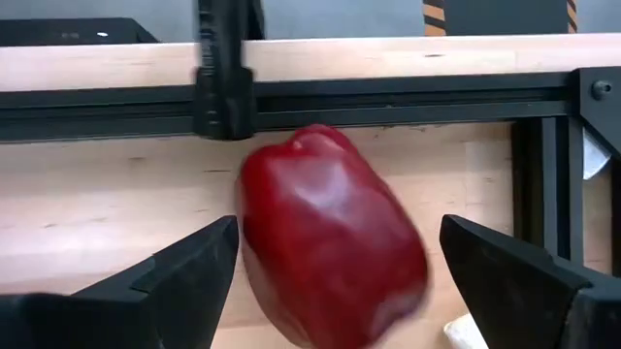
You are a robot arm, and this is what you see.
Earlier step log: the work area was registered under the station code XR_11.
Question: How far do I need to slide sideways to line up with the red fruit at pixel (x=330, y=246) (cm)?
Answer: left: 0.6

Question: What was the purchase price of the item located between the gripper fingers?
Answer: Cannot be determined from the photo.

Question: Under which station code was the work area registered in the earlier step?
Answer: The work area was registered under the station code XR_11.

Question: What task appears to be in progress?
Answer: Grasping or moving a red object.

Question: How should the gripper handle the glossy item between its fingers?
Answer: Grip gently and avoid squeezing hard.

